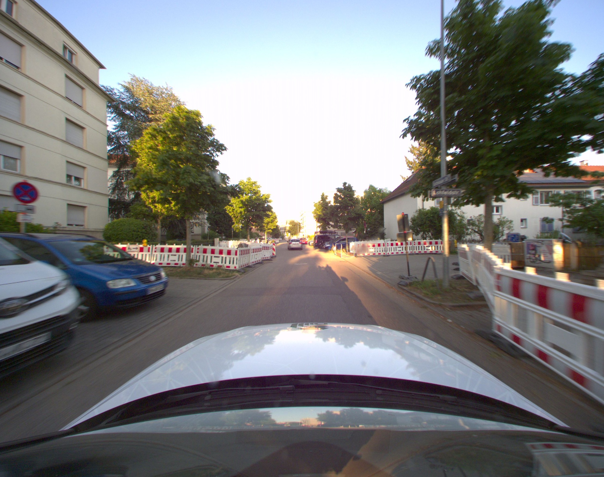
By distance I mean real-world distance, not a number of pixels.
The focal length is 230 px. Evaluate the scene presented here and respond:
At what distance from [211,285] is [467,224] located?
66.8 feet

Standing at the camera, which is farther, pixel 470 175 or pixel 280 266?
pixel 280 266

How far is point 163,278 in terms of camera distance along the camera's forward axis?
5.42m

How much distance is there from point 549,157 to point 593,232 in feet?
69.4

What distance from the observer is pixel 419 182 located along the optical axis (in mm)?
8355

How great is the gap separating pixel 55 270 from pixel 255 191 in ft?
64.3

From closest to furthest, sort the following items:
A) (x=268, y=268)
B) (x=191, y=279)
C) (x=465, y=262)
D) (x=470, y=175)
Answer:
1. (x=470, y=175)
2. (x=191, y=279)
3. (x=465, y=262)
4. (x=268, y=268)

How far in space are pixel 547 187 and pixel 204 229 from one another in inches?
1924

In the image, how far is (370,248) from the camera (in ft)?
68.2

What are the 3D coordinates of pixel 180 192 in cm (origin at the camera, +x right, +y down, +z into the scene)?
(-511, -177, 918)

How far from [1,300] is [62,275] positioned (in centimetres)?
78

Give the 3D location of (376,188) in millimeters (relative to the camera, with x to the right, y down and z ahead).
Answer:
(10802, -7274, 34483)

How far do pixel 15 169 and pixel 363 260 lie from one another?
2155 centimetres

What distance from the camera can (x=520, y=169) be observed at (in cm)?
702

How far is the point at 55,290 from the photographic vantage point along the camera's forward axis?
276 centimetres

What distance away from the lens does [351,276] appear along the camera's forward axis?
9.00m

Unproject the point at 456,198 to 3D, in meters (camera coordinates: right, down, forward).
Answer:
(4.70, -1.21, 7.08)

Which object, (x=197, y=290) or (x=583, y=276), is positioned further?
(x=197, y=290)

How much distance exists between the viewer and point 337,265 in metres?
12.7

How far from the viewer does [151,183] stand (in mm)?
9044

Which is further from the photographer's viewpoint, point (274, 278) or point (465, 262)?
point (465, 262)

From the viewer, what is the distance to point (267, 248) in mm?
15993

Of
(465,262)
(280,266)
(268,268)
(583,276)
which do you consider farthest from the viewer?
(280,266)
